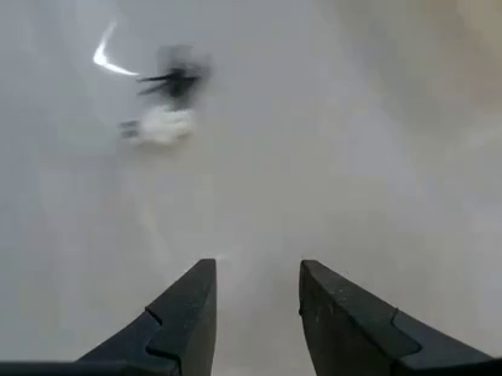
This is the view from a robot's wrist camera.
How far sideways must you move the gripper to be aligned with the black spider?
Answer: Left by 0.035 m.
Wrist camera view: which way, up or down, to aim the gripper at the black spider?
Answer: Up.
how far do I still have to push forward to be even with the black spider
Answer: Roughly 0.112 m.
